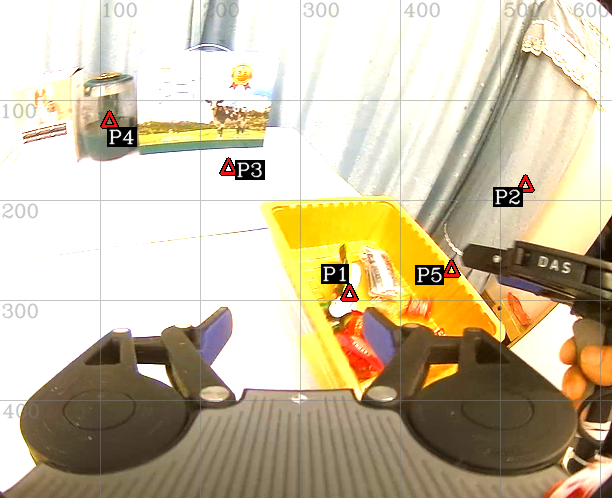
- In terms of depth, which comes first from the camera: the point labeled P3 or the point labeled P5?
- Comparing the point labeled P3 and the point labeled P5, the smaller distance from the camera belongs to the point labeled P5.
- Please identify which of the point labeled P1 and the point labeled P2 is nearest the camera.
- Looking at the point labeled P1 and the point labeled P2, the camera sits closer to the point labeled P1.
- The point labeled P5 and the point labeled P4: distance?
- distance from the point labeled P5 to the point labeled P4 is roughly 0.621 m
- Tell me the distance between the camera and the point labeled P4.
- From the look of it, the point labeled P4 is 0.418 m from the camera.
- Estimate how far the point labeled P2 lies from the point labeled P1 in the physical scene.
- The point labeled P1 and the point labeled P2 are 1.085 m apart.
